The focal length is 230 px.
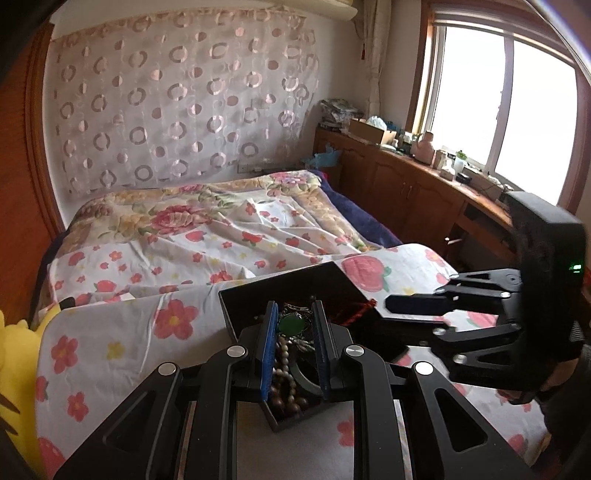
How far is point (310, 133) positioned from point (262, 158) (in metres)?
0.535

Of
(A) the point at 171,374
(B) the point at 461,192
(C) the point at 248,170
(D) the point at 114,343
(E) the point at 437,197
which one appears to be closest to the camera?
(A) the point at 171,374

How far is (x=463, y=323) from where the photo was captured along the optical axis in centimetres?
26.0

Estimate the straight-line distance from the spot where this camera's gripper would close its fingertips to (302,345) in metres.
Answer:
0.074

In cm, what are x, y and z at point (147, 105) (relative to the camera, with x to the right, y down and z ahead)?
(-109.7, -108.7, 116.3)

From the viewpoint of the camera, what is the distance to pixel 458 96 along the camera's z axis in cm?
112.8

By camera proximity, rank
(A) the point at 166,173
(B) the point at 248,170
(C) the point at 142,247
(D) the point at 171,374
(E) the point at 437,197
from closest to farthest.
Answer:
(D) the point at 171,374, (C) the point at 142,247, (E) the point at 437,197, (A) the point at 166,173, (B) the point at 248,170

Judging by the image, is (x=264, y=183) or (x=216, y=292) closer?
(x=216, y=292)

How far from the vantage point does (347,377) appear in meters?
0.069

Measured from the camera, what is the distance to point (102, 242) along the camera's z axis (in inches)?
25.01

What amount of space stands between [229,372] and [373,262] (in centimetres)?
31.9

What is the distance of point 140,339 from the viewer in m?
0.193

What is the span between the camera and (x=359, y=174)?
1.673 metres

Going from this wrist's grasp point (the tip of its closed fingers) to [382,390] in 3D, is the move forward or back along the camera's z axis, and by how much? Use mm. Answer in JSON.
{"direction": "back", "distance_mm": 73}

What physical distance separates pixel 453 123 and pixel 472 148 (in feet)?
0.888

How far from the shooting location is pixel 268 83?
1490mm

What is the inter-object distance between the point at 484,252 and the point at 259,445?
1697mm

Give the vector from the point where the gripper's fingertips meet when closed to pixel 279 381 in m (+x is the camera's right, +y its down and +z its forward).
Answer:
(-0.013, 0.075, 0.038)

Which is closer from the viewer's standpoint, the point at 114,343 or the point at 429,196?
the point at 114,343

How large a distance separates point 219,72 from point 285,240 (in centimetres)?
151.5

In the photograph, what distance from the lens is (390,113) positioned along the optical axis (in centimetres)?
162.8

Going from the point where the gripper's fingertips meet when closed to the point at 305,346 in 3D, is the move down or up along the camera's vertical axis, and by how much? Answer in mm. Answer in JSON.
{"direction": "down", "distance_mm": 48}

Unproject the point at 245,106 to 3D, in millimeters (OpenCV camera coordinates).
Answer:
(-408, -1179, 1554)

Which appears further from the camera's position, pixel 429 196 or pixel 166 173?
pixel 166 173

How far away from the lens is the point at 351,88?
5.923 ft

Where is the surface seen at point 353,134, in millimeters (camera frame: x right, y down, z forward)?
(475, -951, 1630)

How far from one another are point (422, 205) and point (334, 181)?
2.673ft
